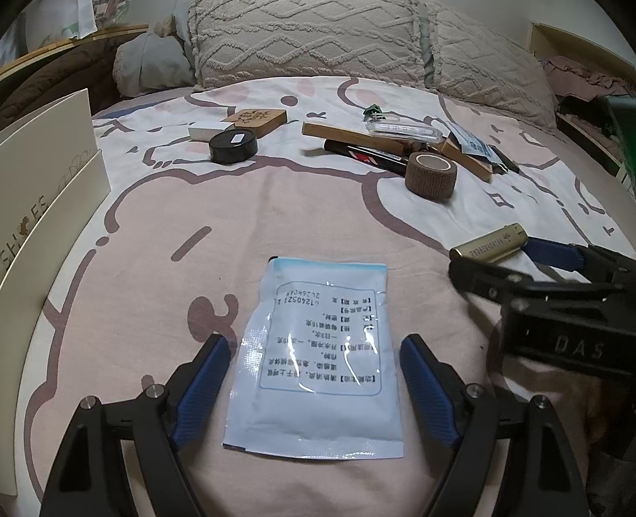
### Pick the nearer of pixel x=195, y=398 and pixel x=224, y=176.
Pixel x=195, y=398.

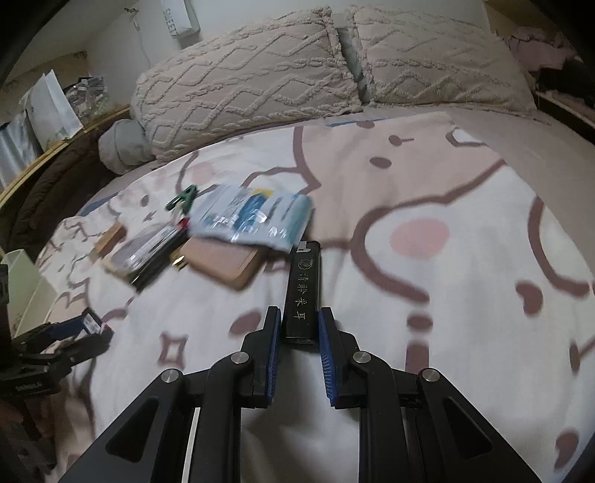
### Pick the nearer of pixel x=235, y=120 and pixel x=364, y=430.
Pixel x=364, y=430.

